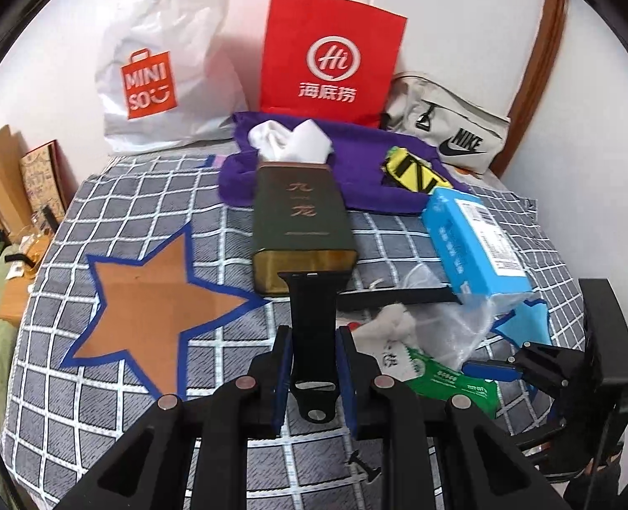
Now find how far the spot at (366, 369) is from the spot at (350, 185).
A. 122 millimetres
B. 232 millimetres
C. 64 millimetres

B.

Length of the straight line joining the spot at (239, 273) and the spot at (518, 309)?
A. 170 millimetres
B. 84 millimetres
C. 344 millimetres

C.

I want to know how far the spot at (216, 160) is from the camera.
A. 173 millimetres
B. 340 millimetres

B.

